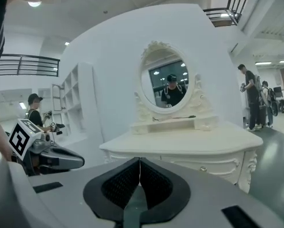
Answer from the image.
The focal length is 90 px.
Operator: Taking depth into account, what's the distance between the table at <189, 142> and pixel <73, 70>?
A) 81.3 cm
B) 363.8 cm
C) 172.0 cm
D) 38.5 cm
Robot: C) 172.0 cm
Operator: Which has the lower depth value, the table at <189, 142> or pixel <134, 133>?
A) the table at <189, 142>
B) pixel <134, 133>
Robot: A) the table at <189, 142>
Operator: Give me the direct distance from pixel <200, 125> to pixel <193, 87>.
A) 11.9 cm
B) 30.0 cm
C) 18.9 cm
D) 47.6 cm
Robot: B) 30.0 cm
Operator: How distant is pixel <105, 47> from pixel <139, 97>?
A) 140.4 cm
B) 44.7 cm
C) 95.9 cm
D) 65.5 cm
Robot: C) 95.9 cm
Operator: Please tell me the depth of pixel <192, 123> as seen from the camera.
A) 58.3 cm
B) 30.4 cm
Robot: A) 58.3 cm
